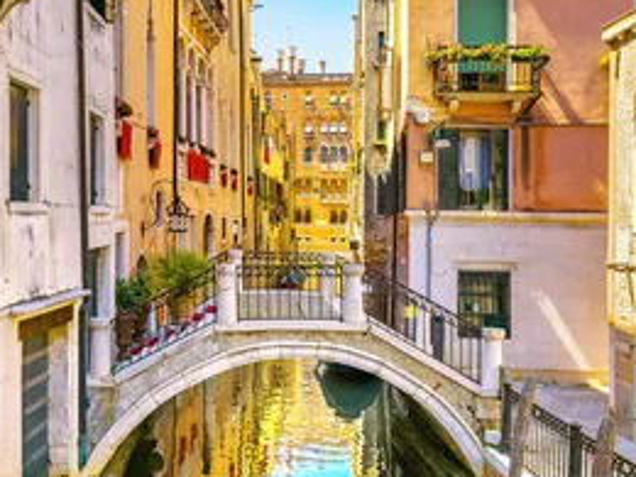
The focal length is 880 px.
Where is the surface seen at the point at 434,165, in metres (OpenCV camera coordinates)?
(2.09, -1.32, 15.58)

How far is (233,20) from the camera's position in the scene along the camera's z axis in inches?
1106

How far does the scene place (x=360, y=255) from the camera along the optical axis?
31.7m

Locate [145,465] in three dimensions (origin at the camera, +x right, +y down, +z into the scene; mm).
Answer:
(-2843, 3755, 14790)

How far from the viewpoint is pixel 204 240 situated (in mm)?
20221

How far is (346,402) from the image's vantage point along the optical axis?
69.4 ft

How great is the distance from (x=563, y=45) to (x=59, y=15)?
363 inches

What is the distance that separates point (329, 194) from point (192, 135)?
129ft

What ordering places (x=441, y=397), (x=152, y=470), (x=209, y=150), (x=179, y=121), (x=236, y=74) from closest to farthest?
(x=441, y=397)
(x=152, y=470)
(x=179, y=121)
(x=209, y=150)
(x=236, y=74)

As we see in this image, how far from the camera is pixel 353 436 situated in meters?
18.1

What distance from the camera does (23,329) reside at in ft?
29.6

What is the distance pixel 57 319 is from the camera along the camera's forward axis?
390 inches

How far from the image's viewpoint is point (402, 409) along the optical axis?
18037mm

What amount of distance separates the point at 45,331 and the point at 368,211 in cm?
2093

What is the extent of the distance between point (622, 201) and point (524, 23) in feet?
16.0

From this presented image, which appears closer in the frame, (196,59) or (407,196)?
(407,196)

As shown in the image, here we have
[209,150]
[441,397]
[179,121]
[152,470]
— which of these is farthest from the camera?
[209,150]

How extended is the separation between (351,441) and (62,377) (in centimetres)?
851

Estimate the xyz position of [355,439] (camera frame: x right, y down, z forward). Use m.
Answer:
(0.78, 4.05, 17.89)

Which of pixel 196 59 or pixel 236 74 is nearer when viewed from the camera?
pixel 196 59

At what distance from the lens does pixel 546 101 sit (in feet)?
50.5

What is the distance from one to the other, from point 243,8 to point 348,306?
71.8ft
